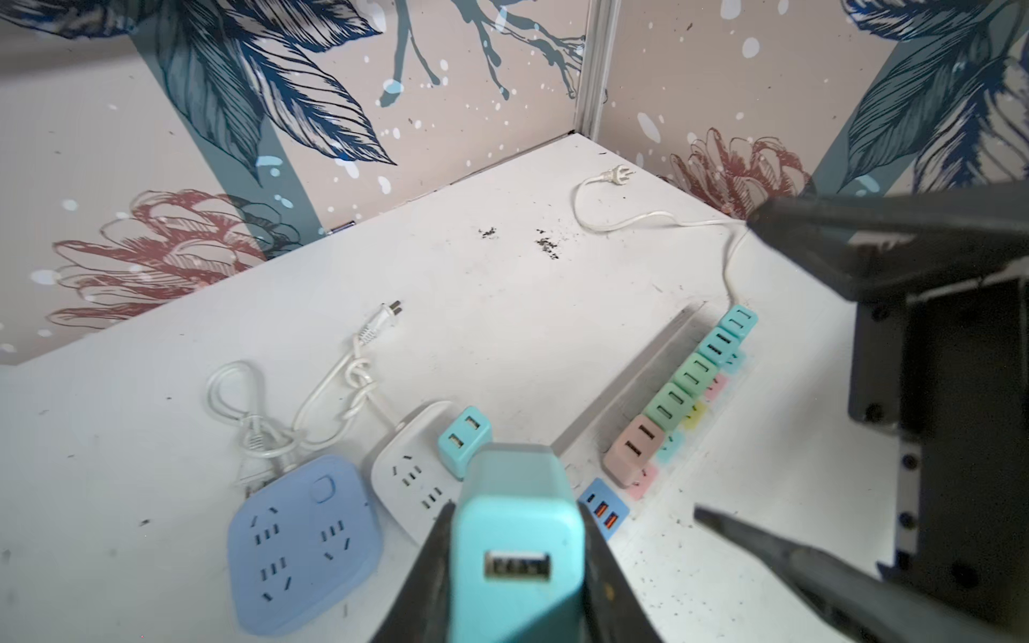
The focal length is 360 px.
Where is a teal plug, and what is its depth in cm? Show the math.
Position in the image: (516, 528)
Opposite edges: (451, 542), (585, 543)
Size in pixels = √((585 − 451)² + (543 − 542)²) = 134 px
True size ≈ 2.5 cm
Distance = focal length × true size ÷ size in pixels = 360 × 2.5 ÷ 134 = 6.7 cm
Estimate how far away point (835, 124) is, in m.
0.475
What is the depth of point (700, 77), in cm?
57.8
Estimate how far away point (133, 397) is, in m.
0.375
